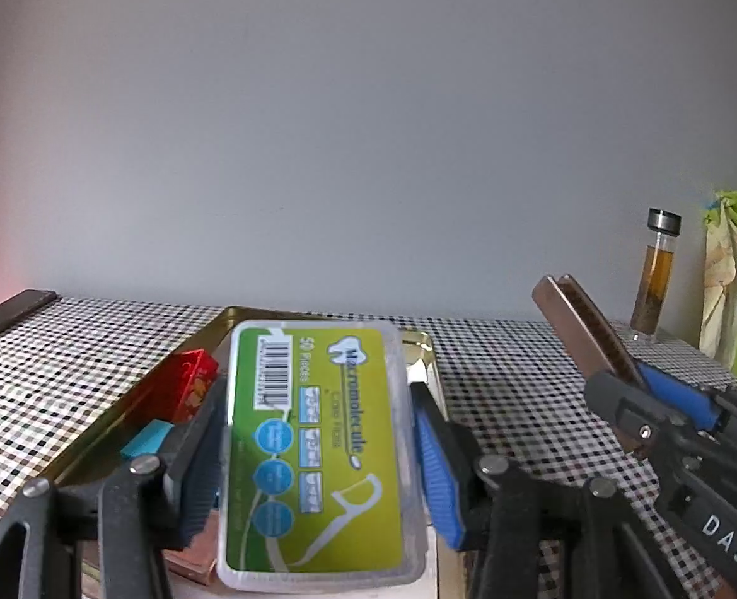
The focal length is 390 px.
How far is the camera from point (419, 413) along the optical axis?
3.81 inches

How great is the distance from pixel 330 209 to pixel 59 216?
41.2cm

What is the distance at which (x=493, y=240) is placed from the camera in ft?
1.710

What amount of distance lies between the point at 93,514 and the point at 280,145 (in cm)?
46.5

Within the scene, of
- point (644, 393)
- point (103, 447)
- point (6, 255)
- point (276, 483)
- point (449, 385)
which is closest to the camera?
point (276, 483)

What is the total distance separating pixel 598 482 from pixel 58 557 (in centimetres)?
11.6

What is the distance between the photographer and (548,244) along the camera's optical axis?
51.5 centimetres

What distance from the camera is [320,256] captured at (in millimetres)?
501

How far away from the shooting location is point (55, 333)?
33.0cm

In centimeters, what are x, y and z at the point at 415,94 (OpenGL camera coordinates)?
(6.9, 26.9, -45.8)

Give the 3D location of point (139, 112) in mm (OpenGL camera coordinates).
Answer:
(-300, 254, -406)

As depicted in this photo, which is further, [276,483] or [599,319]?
[599,319]

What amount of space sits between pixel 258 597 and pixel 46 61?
0.701m

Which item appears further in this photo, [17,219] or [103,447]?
[17,219]

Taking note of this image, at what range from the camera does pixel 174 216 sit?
0.457 meters

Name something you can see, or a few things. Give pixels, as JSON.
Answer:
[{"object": "clear floss-pick box", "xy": [314, 455]}, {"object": "comb", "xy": [582, 335]}]

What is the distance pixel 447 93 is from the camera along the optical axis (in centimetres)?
46.1

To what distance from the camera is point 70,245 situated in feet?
1.456
